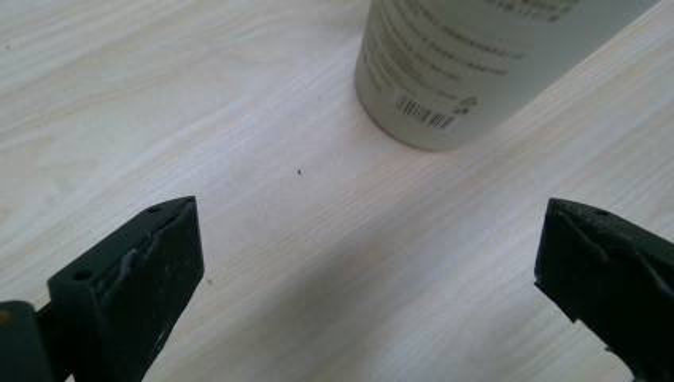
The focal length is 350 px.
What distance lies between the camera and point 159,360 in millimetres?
142

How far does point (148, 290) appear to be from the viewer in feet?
0.225

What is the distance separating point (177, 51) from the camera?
0.173 metres

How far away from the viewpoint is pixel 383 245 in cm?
15.8

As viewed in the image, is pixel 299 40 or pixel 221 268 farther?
pixel 299 40

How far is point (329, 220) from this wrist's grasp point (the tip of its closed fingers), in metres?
0.048

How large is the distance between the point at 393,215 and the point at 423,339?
0.056 metres

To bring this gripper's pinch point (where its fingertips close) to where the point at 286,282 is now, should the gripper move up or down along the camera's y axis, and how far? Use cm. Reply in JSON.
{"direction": "down", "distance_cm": 3.3}

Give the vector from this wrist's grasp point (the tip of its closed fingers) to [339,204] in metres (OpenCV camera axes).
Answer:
(-0.009, -0.001, 0.048)

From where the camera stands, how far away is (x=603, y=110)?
0.180 meters

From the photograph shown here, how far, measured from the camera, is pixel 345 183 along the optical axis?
0.164 meters

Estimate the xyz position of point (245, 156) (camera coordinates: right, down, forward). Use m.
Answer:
(-0.043, -0.016, 0.164)

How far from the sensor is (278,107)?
170mm

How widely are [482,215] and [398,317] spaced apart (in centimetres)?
6.2

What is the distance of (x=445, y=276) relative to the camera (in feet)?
0.514

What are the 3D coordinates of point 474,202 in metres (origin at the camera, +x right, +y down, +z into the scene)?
(0.066, 0.006, 0.165)

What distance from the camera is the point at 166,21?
176 millimetres

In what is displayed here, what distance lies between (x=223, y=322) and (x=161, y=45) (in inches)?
5.44

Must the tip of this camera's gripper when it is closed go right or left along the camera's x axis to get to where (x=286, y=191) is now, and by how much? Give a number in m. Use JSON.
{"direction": "left", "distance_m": 0.033}

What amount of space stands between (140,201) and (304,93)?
0.302ft

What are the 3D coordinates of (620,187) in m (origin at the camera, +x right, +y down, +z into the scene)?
(0.142, -0.002, 0.171)

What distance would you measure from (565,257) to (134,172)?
0.554 feet

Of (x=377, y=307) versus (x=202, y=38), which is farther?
(x=202, y=38)

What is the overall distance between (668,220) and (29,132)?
12.19 inches
